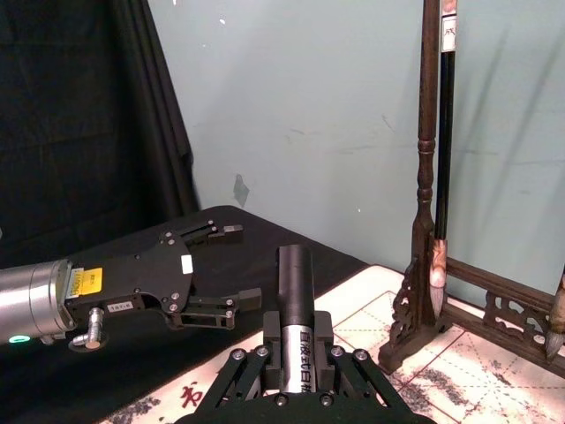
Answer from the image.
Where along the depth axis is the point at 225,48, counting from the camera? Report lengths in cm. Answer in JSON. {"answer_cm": 61.2}
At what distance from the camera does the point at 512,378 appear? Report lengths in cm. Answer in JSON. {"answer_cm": 29.3}
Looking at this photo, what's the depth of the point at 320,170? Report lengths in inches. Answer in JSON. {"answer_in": 20.8}
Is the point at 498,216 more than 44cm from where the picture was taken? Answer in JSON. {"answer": false}
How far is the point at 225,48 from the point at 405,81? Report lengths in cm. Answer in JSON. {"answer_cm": 36.3}
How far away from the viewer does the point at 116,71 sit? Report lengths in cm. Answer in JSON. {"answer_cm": 79.5}
